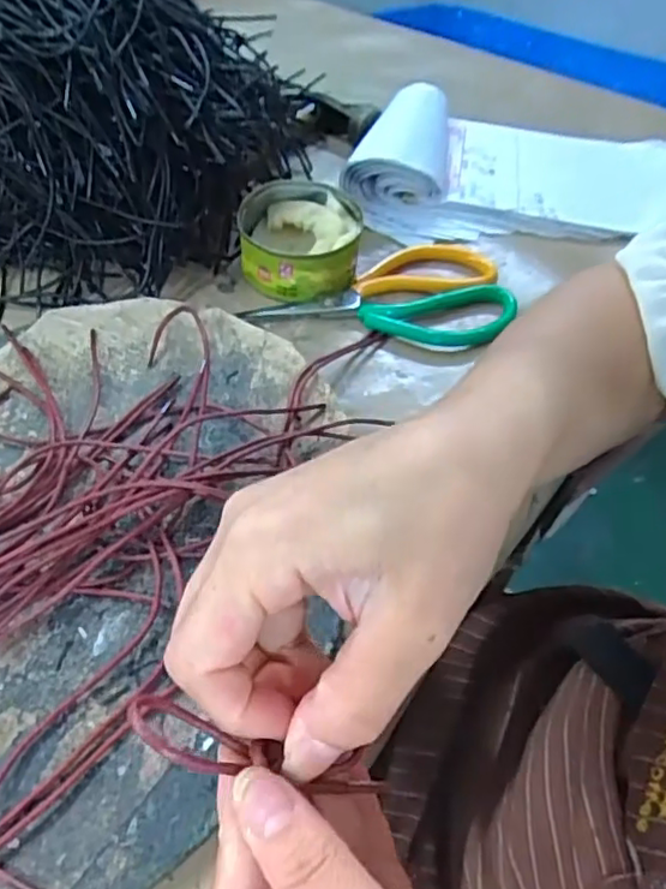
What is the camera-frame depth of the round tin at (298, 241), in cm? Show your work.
Opposite edges: (236, 227), (363, 227)
Actual size parallel to the image plane ≈ 8.7 cm
Size in pixels = 363 - 236 = 127 px
Focal length ≈ 720 px
Distance = focal length * actual size / size in pixels = 720 * 8.7 / 127 = 49.3 cm
